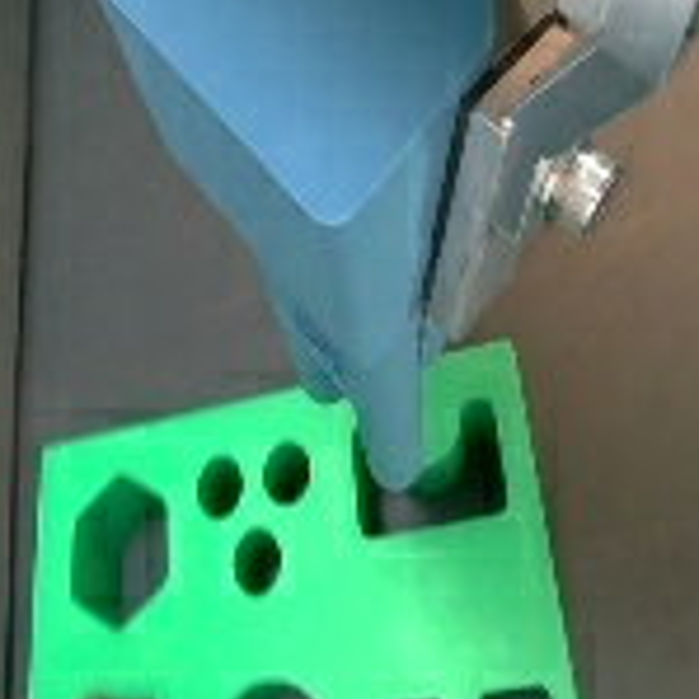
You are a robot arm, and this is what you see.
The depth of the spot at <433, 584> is 31 centimetres.
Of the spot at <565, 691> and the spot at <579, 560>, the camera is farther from the spot at <579, 560>.
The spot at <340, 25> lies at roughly 12 centimetres from the camera.
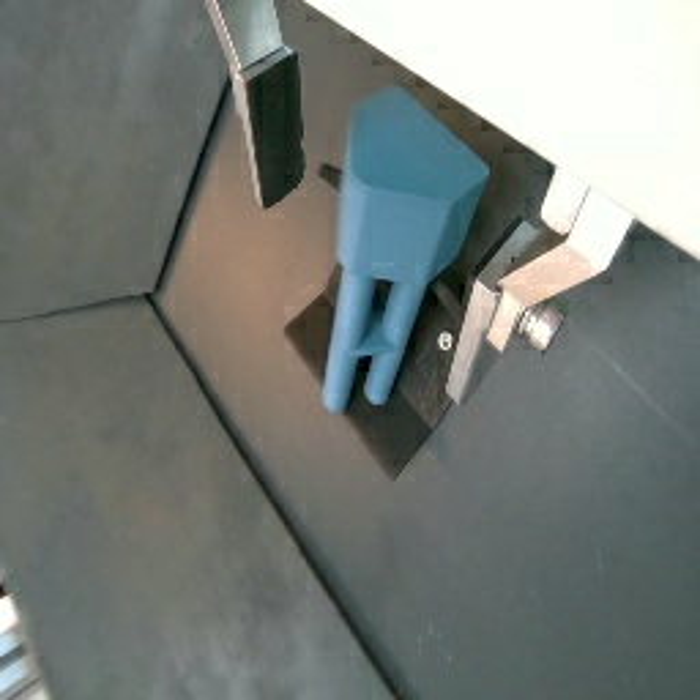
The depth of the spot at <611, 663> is 26 centimetres.
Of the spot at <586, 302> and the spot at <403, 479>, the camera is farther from the spot at <403, 479>.
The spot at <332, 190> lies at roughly 34 centimetres from the camera.
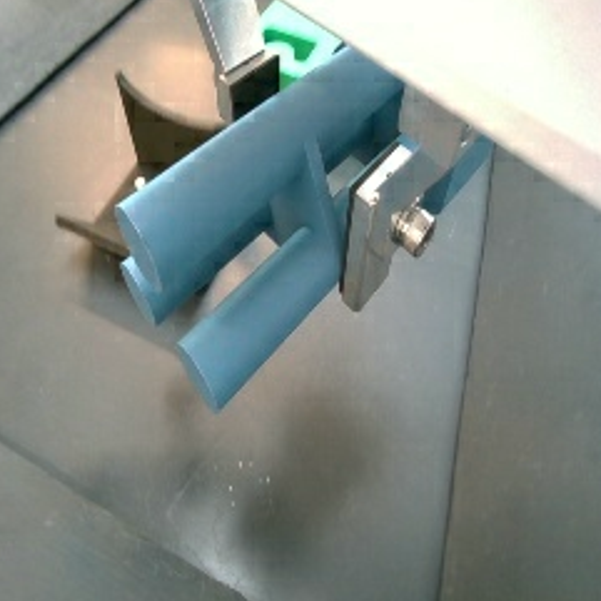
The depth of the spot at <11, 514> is 21 centimetres.
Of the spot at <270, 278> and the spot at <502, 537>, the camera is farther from the spot at <502, 537>.
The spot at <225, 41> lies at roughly 14 centimetres from the camera.
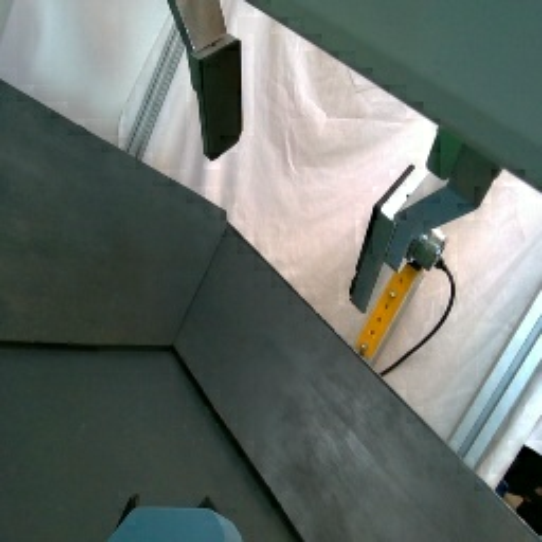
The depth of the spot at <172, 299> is 52 centimetres.
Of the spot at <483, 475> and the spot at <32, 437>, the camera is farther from the spot at <483, 475>.
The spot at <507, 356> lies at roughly 46 centimetres from the camera.
